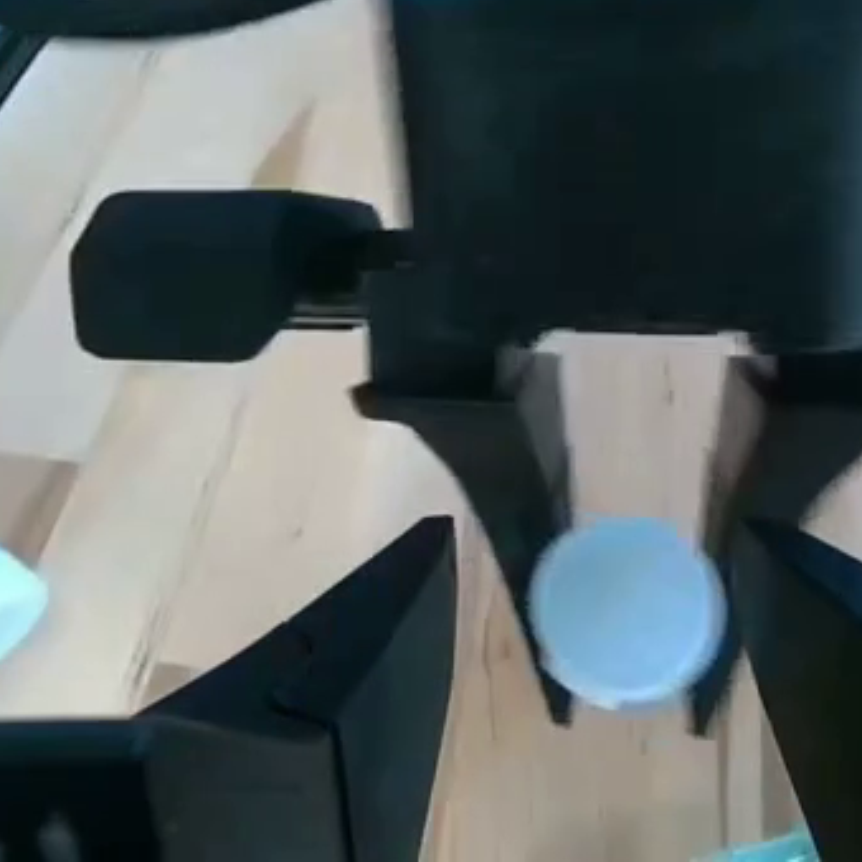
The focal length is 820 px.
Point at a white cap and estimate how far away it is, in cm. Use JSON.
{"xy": [624, 581], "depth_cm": 13.2}
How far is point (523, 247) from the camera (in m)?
0.083
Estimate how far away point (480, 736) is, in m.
0.231
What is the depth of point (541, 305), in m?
0.086
